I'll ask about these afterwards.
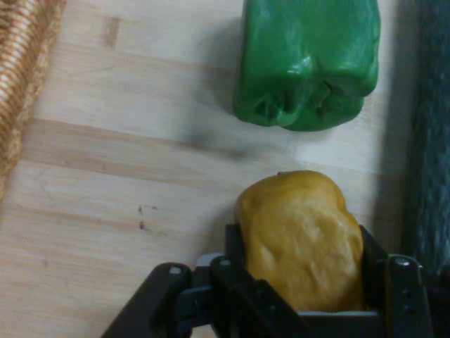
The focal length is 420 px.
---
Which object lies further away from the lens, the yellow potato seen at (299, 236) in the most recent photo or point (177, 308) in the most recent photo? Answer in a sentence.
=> That's the yellow potato seen at (299, 236) in the most recent photo.
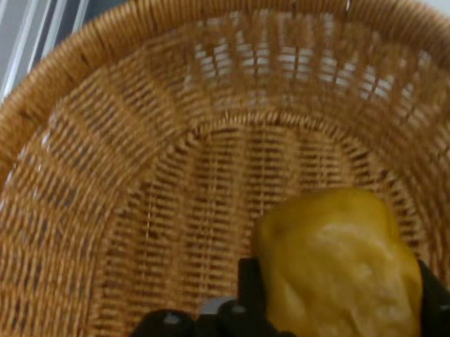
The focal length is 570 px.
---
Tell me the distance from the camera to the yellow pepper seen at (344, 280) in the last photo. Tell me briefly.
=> Approximately 14.6 cm.
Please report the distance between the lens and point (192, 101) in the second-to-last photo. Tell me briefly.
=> 23.4 cm or so.
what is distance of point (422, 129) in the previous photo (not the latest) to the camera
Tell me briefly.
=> The depth is 20.9 cm.
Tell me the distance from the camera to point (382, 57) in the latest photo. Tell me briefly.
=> I'd estimate 27.2 cm.
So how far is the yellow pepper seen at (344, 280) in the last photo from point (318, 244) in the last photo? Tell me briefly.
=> approx 1.2 cm
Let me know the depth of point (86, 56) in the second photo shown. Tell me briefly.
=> I'd estimate 28.5 cm.
